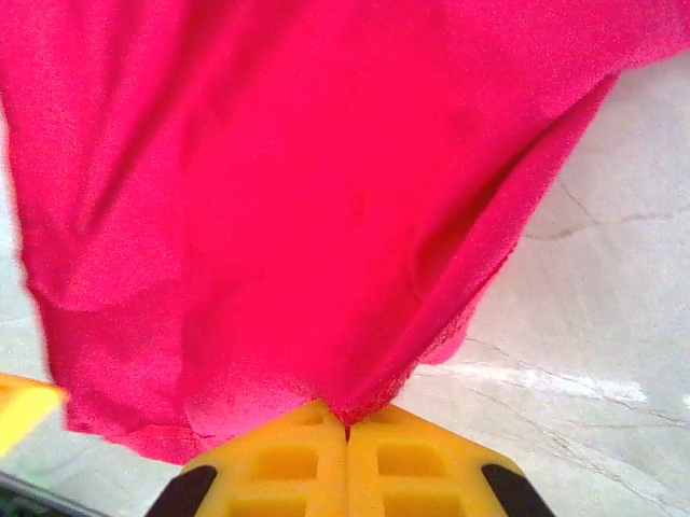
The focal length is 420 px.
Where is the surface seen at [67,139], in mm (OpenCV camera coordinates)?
(-165, -73, 255)

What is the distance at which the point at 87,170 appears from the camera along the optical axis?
251 millimetres

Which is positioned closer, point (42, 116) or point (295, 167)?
point (295, 167)

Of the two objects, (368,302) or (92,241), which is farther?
(92,241)

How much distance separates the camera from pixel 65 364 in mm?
291

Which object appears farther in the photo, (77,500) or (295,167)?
(77,500)

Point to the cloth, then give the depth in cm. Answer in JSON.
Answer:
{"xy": [302, 206], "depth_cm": 19.9}

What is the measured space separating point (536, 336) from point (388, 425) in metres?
0.123

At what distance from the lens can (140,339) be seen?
264 millimetres

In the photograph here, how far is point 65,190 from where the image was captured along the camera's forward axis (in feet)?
0.869

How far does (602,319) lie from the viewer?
16.3 centimetres

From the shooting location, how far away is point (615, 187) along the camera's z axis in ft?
0.500

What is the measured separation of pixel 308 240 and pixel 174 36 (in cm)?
12.0

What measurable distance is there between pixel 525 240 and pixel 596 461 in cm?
9.8

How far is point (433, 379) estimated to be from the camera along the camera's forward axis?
0.198m

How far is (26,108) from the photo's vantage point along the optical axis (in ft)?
0.857

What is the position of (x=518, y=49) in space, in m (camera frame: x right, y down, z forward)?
(0.063, -0.075, 0.150)

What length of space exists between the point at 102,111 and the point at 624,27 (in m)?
0.247
